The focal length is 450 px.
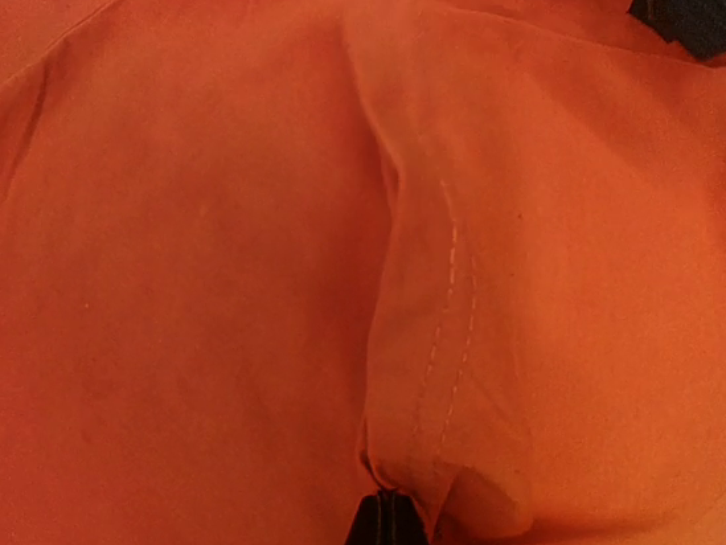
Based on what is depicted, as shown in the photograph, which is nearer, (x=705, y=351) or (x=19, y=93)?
(x=705, y=351)

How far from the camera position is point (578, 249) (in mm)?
104

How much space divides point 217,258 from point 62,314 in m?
0.054

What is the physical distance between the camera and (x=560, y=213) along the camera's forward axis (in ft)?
0.347

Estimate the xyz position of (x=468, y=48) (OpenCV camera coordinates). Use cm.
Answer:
(2.9, -6.4, 11.4)

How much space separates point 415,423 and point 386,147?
0.068 metres

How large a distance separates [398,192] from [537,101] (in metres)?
0.047

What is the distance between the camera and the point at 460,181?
0.355ft

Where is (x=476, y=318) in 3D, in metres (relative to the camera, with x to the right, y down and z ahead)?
(0.027, 0.011, 0.103)

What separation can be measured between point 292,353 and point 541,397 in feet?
0.205

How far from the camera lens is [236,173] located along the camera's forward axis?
4.49 inches

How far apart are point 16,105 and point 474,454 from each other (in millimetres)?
184

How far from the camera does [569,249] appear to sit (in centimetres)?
10.5

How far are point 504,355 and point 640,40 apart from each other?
4.22 inches

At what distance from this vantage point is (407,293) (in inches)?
4.15

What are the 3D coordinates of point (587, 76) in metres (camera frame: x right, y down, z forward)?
(0.064, -0.057, 0.108)

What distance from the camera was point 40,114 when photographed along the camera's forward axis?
0.119 metres

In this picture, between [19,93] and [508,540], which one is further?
[19,93]

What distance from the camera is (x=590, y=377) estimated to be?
10.1 centimetres

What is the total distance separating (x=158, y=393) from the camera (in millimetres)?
108

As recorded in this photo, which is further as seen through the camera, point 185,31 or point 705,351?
point 185,31
